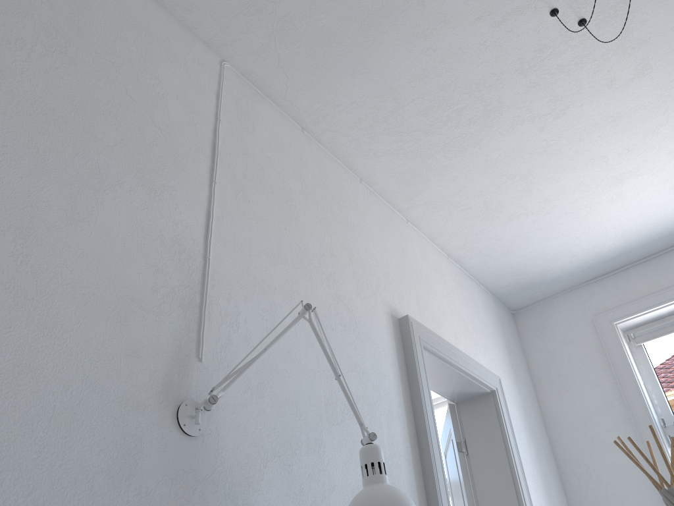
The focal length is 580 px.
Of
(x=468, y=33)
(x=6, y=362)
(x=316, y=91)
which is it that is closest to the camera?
(x=6, y=362)

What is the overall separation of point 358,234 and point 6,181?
1618 mm

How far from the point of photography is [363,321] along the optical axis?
2.40 m

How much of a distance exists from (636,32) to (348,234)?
146 cm

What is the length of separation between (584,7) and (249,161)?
57.4 inches

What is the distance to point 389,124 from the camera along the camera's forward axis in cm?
272

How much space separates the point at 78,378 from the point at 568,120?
2.43m

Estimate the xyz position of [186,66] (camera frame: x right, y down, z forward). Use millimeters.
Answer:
(-553, -701, 2146)

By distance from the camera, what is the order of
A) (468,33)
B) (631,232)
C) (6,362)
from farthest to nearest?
1. (631,232)
2. (468,33)
3. (6,362)

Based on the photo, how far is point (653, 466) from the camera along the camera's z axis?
8.52 ft

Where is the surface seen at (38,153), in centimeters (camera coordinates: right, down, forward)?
(-74, -26, 144)

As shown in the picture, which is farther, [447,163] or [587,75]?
[447,163]

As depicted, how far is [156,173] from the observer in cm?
176

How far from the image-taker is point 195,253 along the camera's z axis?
5.74ft

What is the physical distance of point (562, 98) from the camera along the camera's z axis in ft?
8.77

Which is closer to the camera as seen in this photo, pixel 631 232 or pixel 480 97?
pixel 480 97

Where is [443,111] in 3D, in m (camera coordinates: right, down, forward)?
(0.49, -0.67, 2.68)

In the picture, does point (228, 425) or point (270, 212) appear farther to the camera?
point (270, 212)

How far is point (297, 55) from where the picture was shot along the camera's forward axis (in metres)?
2.40

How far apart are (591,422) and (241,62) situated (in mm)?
2878

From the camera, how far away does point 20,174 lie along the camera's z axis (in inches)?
54.2

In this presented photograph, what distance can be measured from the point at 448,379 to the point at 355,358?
93 centimetres

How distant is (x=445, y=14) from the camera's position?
230cm
